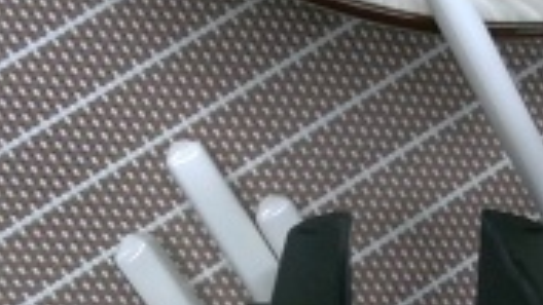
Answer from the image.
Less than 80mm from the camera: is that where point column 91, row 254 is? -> no
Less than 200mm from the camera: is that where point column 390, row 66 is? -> yes
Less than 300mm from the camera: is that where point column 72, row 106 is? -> yes
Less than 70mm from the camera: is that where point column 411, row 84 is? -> no
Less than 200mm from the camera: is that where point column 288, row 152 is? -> yes
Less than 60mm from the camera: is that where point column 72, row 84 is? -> no
